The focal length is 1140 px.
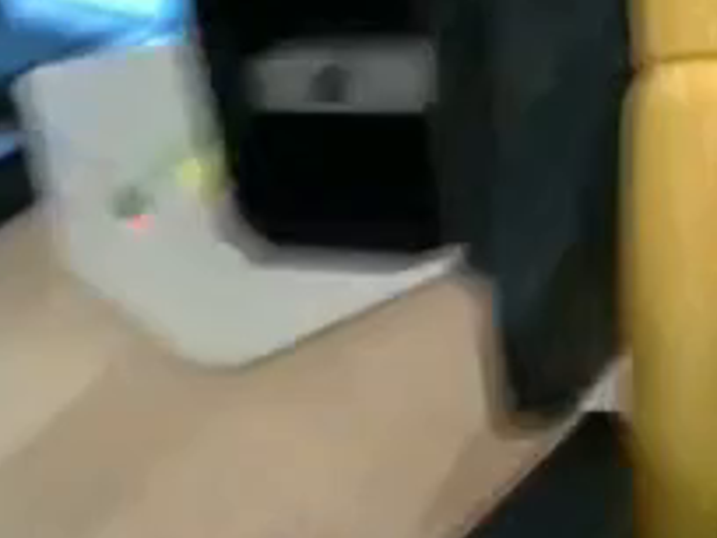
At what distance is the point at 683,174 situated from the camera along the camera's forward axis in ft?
0.303

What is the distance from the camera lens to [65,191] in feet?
1.618

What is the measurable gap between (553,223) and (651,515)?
0.027 meters

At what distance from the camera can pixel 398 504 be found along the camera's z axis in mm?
413

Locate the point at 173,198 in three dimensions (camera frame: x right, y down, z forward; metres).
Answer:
(-0.064, -0.026, 0.435)

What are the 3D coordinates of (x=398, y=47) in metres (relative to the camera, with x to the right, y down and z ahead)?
(0.007, -0.034, 0.177)

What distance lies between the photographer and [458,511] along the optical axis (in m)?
0.413

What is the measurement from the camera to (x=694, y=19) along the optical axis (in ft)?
0.301

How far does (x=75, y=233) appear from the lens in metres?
0.501

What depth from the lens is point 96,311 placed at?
502 mm

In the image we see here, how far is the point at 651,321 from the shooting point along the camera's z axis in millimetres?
94

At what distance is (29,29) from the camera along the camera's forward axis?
113.98 inches

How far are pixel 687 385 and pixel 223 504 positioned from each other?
0.335 metres

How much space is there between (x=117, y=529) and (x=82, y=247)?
0.145 m

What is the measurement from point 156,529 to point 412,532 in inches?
3.35

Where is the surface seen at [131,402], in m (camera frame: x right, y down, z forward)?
(-0.082, 0.050, 0.454)

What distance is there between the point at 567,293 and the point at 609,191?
0.012 meters
